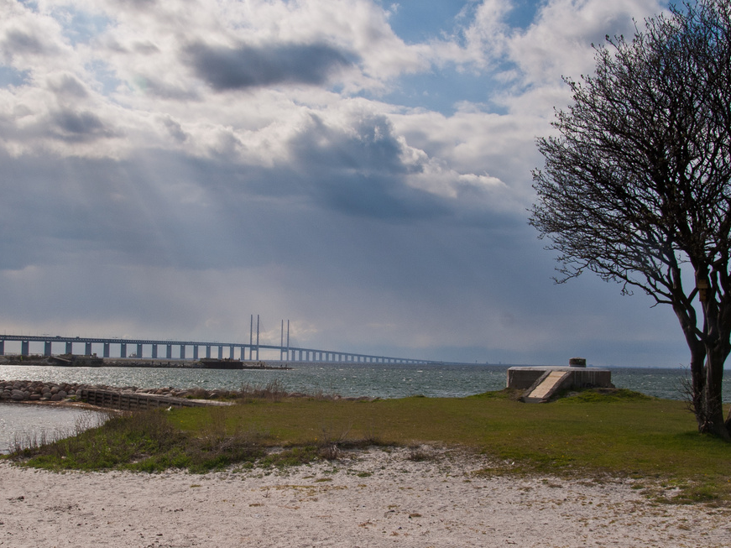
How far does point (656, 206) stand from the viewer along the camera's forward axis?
57.2 feet

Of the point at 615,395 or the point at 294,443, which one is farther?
the point at 615,395

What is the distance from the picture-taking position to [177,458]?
15.6 m

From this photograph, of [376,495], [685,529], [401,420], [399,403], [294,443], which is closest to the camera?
[685,529]

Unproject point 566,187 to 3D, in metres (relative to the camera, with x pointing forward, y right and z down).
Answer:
(18.16, 4.81, -2.05)

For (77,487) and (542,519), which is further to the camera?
(77,487)

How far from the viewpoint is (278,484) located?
13181 millimetres

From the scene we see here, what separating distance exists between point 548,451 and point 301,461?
5.40m

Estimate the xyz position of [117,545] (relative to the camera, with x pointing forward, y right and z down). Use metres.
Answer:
(8.94, -3.21, 3.53)

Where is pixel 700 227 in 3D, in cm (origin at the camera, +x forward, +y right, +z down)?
(1658, 726, -98)

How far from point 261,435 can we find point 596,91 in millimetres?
11405

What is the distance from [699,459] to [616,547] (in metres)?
6.89

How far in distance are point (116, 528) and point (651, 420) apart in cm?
1677

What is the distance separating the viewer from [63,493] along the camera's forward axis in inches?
498

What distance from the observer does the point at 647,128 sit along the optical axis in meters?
17.0

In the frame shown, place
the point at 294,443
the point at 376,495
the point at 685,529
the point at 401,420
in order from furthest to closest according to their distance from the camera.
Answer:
1. the point at 401,420
2. the point at 294,443
3. the point at 376,495
4. the point at 685,529

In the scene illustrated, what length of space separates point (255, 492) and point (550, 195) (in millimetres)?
10498

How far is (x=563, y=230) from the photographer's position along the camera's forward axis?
18.2 meters

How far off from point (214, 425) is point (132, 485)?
227 inches

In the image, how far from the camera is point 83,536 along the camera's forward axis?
9.43 meters

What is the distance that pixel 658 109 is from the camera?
1682cm

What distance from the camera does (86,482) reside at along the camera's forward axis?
1388 centimetres
